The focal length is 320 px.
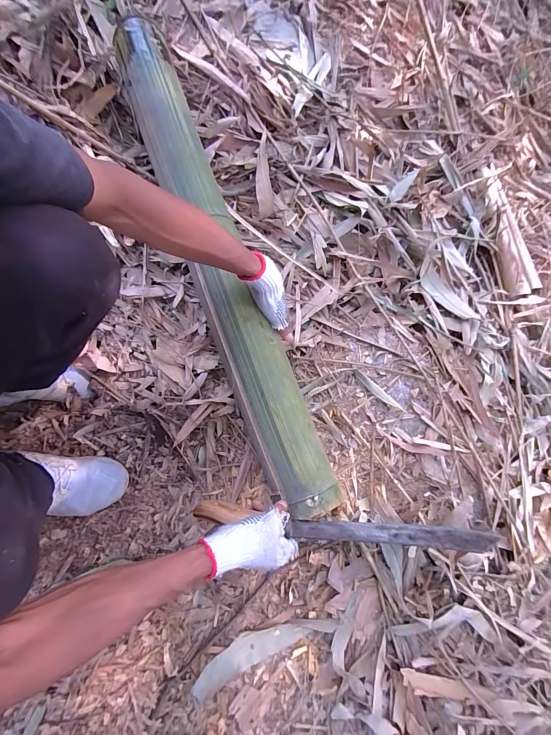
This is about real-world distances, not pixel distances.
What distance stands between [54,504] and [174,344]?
1.089 feet

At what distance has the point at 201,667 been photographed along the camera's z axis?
51.3 centimetres

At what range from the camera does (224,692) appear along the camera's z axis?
0.51 metres

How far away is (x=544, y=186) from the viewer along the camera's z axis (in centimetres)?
104.6

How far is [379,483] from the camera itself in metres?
0.61

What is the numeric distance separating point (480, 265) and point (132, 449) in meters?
0.98

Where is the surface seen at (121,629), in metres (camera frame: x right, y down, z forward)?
(-0.160, 0.273, 0.329)

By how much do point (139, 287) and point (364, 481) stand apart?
1.895ft

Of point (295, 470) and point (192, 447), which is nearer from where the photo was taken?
point (295, 470)

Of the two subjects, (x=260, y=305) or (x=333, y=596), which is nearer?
(x=260, y=305)

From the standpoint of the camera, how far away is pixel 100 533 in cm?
54.9

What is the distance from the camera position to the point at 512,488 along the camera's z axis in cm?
64.6

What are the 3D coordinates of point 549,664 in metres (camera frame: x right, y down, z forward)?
(0.454, 0.492, 0.524)

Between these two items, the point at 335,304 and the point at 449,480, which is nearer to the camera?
the point at 449,480

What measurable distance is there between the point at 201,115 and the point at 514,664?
1235mm

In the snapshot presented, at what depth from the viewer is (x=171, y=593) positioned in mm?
370

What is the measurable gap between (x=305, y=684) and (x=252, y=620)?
141 mm

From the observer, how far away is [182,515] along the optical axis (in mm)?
575

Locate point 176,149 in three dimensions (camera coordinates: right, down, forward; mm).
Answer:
(-180, -399, 579)

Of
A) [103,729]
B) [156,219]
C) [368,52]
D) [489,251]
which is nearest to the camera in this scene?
[156,219]

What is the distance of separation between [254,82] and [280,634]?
45.85 inches

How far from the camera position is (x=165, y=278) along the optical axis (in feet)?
2.15

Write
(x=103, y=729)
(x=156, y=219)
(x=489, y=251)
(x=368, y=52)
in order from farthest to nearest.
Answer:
1. (x=368, y=52)
2. (x=489, y=251)
3. (x=103, y=729)
4. (x=156, y=219)
